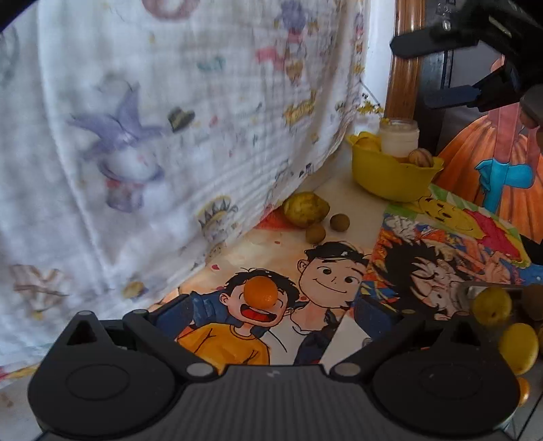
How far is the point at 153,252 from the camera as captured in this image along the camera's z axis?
14.2cm

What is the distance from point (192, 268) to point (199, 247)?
0.021m

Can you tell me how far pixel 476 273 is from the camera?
0.298 m

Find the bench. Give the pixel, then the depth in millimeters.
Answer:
[343, 190], 479 millimeters

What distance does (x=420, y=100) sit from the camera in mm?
624

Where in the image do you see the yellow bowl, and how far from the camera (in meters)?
[390, 176], 0.410 meters

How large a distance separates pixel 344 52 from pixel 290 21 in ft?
0.726

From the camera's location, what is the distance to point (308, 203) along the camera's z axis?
0.332m

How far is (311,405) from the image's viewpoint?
0.045 meters

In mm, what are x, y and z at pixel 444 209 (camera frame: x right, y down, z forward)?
(383, -57, 469)

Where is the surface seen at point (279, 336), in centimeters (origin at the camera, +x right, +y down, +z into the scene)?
(0.5, 9.0, 21.3)

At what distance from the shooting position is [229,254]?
28.6cm

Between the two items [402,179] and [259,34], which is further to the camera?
[402,179]

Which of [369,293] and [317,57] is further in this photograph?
[369,293]

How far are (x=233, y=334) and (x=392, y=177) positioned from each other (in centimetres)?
37.3

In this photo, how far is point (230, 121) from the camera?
0.156 meters

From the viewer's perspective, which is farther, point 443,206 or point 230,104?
point 443,206

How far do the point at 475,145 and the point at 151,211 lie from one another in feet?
2.978

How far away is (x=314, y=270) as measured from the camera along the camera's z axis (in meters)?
0.292
